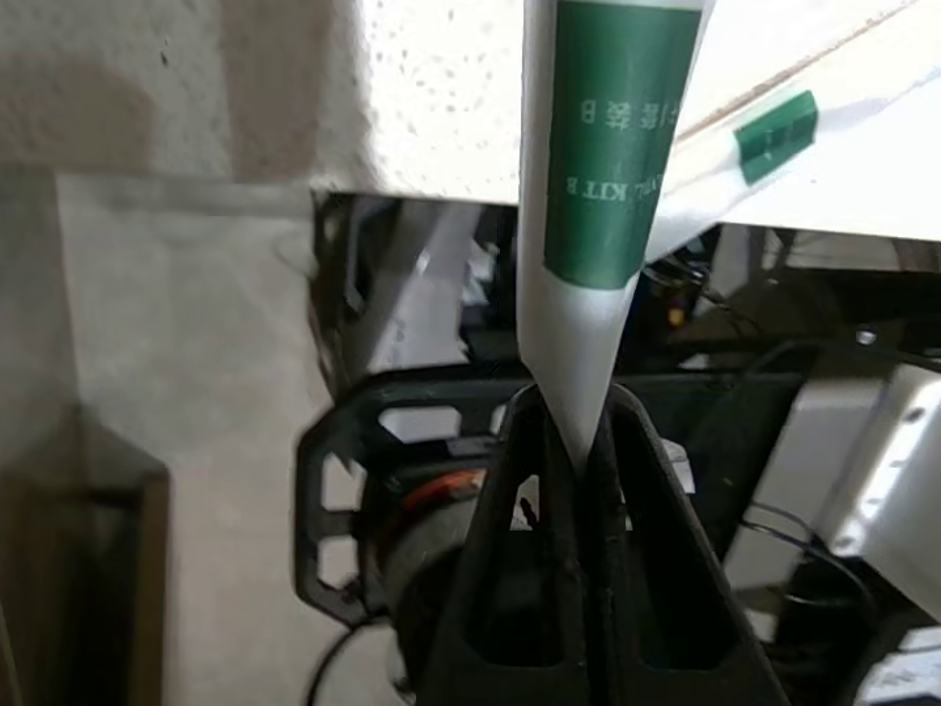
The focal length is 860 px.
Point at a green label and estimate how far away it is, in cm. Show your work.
Location: (776, 136)
Endpoints: (741, 159), (817, 115)
Size in pixels = √((817 − 741)² + (159 − 115)²) = 88 px
True size ≈ 3.0 cm
Depth = focal length × true size / size in pixels = 860 × 3.0 / 88 = 29.3 cm
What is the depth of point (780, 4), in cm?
27.7
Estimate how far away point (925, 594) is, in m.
0.483
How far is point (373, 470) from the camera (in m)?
0.351
